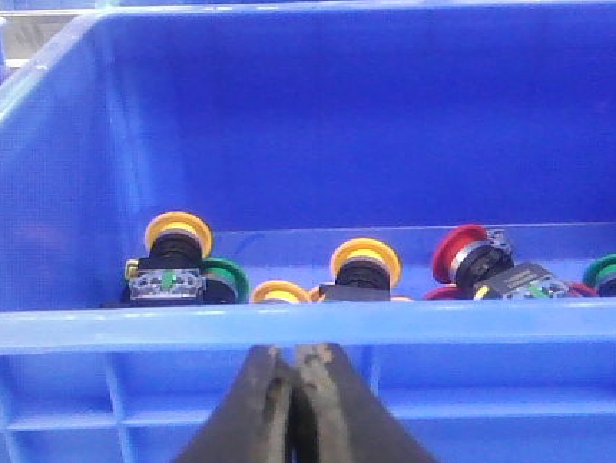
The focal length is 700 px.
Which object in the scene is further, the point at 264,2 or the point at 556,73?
the point at 264,2

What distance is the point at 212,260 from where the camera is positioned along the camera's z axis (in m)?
0.404

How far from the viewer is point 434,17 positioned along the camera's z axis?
431 mm

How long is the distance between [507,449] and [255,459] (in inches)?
5.28

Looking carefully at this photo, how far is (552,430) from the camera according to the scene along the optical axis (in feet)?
0.621

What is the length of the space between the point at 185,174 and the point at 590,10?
0.274 meters

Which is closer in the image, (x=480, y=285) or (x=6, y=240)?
(x=6, y=240)

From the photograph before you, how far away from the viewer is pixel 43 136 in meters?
0.325

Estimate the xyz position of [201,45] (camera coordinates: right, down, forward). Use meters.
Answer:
(-0.066, -0.115, 0.435)

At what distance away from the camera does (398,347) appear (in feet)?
0.555

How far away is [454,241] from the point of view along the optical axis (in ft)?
1.325

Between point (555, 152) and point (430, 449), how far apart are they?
338 millimetres

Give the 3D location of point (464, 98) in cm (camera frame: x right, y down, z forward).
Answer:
(10.1, -8.6, 45.8)

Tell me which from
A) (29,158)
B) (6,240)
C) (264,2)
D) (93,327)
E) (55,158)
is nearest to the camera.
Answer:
(93,327)

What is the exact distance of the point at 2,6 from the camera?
139.9cm

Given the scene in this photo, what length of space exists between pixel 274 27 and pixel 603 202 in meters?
0.259

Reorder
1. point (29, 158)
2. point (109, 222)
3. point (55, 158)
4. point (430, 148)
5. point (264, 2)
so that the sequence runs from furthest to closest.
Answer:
1. point (264, 2)
2. point (430, 148)
3. point (109, 222)
4. point (55, 158)
5. point (29, 158)

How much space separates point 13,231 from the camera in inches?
11.24

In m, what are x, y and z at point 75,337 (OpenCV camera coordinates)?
(-0.054, 0.024, 0.162)

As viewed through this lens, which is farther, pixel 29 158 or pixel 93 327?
pixel 29 158

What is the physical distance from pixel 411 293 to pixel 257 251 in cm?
11.0

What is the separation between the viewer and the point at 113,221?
436 millimetres

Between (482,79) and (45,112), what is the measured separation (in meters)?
0.267
